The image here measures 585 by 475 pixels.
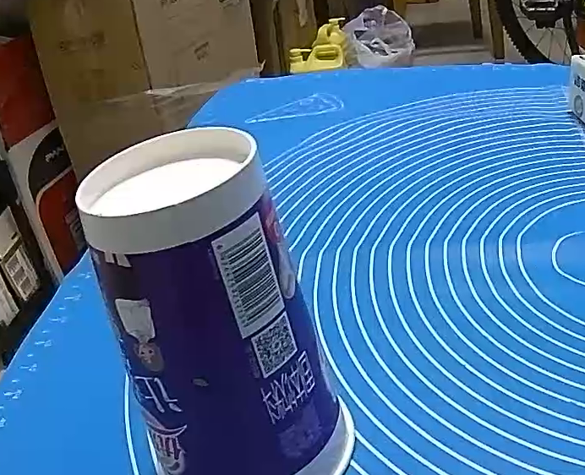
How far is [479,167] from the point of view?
417mm

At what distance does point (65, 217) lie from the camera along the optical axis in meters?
1.24

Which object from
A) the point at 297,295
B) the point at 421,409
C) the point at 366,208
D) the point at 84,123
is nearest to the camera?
the point at 297,295

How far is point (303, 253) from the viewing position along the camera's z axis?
362mm

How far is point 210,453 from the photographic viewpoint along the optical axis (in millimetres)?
198

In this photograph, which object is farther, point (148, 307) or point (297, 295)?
point (297, 295)

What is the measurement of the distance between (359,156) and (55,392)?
0.27m

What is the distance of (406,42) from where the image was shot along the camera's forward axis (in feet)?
6.07

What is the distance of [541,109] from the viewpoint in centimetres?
48.8

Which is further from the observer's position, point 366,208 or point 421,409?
point 366,208

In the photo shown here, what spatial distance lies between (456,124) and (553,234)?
17.5 centimetres

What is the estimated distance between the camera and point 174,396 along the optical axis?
0.19 meters

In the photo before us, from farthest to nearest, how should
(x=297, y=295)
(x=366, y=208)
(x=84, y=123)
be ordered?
(x=84, y=123) > (x=366, y=208) > (x=297, y=295)

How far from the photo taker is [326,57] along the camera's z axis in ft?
5.34

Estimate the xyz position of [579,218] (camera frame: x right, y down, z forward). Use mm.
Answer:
(166, -15, 345)

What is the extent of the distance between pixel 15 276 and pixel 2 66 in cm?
39.3

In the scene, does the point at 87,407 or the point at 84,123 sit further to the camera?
the point at 84,123

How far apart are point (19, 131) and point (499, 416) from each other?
1094 mm

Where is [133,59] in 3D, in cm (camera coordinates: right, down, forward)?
(-27.2, -30.2, 101.0)

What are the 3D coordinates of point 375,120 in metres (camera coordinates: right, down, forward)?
(0.066, -0.098, 0.514)

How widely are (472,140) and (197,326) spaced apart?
1.096 feet

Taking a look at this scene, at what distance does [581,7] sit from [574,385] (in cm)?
110.6

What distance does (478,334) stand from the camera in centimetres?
27.7
